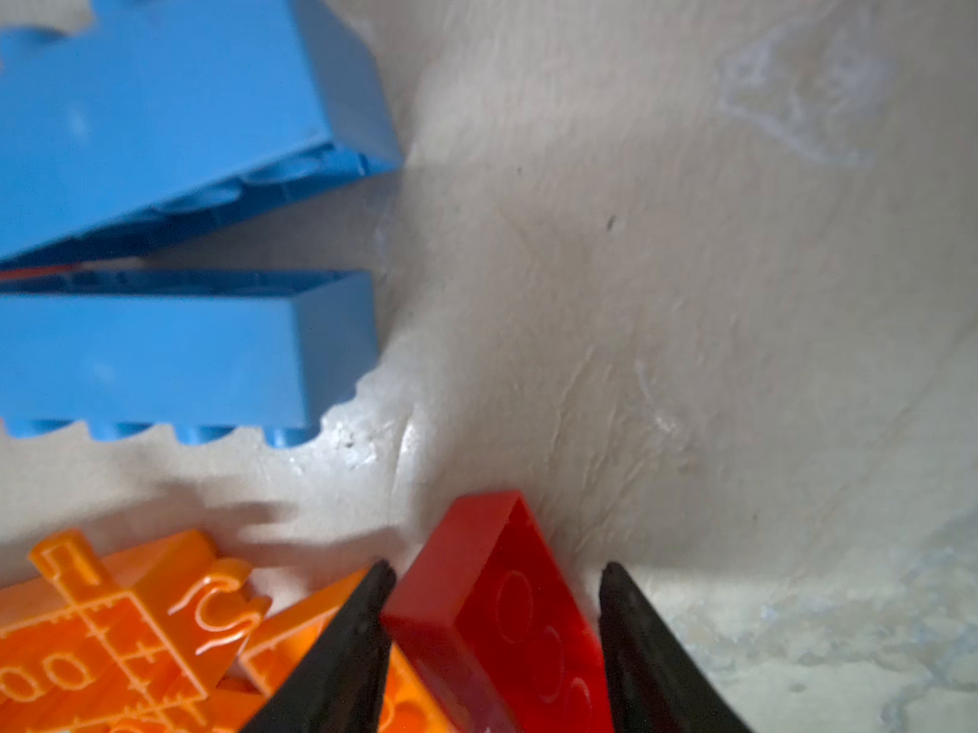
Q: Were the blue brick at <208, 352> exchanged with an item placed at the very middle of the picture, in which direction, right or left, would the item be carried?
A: Left.
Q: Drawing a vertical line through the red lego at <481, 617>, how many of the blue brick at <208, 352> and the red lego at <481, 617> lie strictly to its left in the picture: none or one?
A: One.
